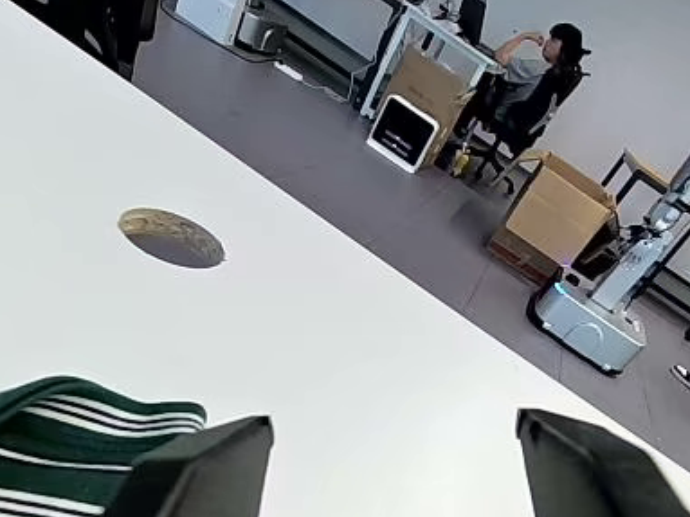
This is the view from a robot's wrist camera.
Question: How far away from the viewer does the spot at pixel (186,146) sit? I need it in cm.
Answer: Approximately 43.2 centimetres.

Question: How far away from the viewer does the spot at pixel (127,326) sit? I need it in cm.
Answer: Approximately 26.0 centimetres.

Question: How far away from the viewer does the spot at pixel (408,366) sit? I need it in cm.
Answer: Approximately 32.9 centimetres.

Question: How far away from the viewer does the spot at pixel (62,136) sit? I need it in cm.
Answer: Approximately 37.2 centimetres.

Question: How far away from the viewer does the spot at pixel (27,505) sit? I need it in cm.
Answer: Approximately 16.2 centimetres.

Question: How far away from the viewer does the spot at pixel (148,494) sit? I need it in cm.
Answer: Approximately 6.6 centimetres.

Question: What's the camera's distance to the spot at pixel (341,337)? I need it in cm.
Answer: I'd say 32.3 centimetres.

